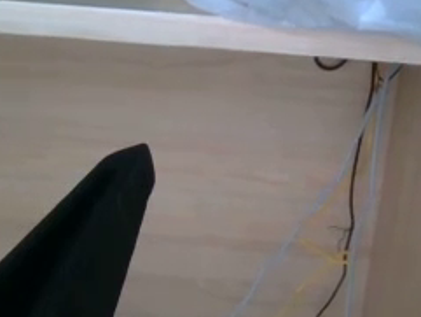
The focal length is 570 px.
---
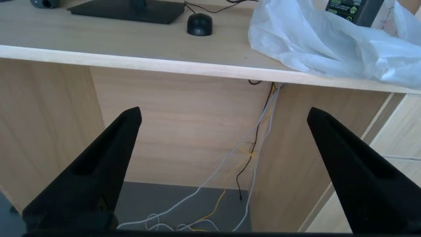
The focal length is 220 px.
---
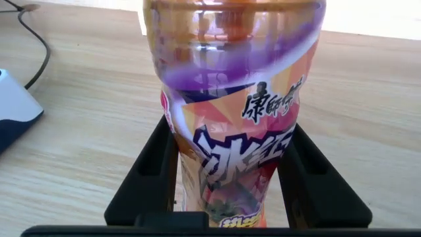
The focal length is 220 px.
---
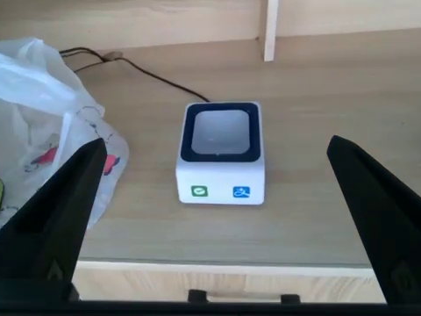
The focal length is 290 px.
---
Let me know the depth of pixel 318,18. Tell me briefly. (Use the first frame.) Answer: Pixel 318,18 is at a depth of 22.9 centimetres.
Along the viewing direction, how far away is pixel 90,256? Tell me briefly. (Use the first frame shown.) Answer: The estimated depth of pixel 90,256 from the camera is 10.0 centimetres.
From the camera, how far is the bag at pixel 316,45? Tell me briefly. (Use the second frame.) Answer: The bag at pixel 316,45 lies at roughly 28.7 centimetres from the camera.
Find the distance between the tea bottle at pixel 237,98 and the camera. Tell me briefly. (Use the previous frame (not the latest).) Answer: The tea bottle at pixel 237,98 sits 6.8 centimetres from the camera.
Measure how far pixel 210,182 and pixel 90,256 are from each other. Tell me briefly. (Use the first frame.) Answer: The distance from pixel 210,182 to pixel 90,256 is 86.3 centimetres.
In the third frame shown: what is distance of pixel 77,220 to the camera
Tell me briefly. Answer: Seen from the camera, pixel 77,220 lies at a depth of 19.1 centimetres.
